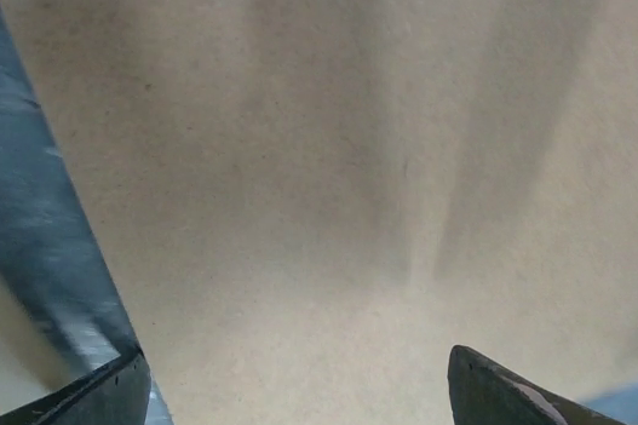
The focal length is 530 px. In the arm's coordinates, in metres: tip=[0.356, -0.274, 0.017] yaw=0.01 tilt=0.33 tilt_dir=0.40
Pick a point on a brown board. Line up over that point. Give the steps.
Brown board: pixel (390, 178)
Where the gripper would land: (284, 328)
Error right in the image ~ 0.028 m
Error up in the image ~ 0.047 m
Image right, in the arm's axes = (cos(yaw), sin(yaw)) = (cos(0.01), sin(0.01)) = (1.000, 0.010)
Image up, in the arm's axes = (-sin(yaw), cos(yaw)) = (-0.010, 1.000)
Move = error right * image right + error up * image up = 0.028 * (1.000, 0.010) + 0.047 * (-0.010, 1.000) = (0.028, 0.047) m
Goal = tip + move = (0.356, -0.274) + (0.028, 0.047) = (0.384, -0.227) m
Length of the move = sqrt(0.028**2 + 0.047**2) = 0.055 m
Lined up already (within 0.02 m)? 0.055 >= 0.02, so no
